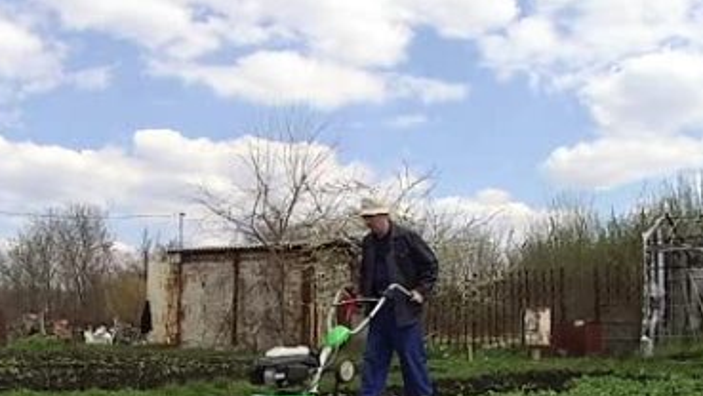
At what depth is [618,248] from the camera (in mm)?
30781

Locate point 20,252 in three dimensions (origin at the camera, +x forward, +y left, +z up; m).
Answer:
(63.10, 19.02, -3.11)

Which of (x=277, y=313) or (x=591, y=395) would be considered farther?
(x=277, y=313)

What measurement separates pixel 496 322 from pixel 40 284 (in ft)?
140

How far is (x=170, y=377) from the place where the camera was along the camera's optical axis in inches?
543

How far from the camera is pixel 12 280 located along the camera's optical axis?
206 feet

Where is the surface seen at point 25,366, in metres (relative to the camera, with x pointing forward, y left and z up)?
(16.62, 4.95, -2.56)

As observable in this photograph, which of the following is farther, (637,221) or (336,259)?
(637,221)

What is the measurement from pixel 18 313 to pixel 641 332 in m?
39.5

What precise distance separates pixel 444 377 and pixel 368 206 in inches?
180

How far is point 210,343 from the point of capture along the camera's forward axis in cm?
2876

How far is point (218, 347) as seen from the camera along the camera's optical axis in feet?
92.4

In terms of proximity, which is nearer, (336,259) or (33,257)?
(336,259)

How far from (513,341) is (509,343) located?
21 centimetres

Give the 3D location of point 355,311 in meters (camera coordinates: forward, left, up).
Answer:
(10.30, -0.03, -1.06)

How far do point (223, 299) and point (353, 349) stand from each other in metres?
9.28

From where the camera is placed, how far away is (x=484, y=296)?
86.3 feet

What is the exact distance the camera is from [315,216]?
97.9 ft

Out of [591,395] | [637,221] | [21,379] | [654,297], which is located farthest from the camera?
[637,221]

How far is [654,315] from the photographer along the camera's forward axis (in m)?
24.7

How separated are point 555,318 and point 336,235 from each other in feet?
19.9

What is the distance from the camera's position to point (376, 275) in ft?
32.3

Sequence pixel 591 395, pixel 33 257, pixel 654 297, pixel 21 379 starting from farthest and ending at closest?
pixel 33 257 > pixel 654 297 > pixel 21 379 > pixel 591 395
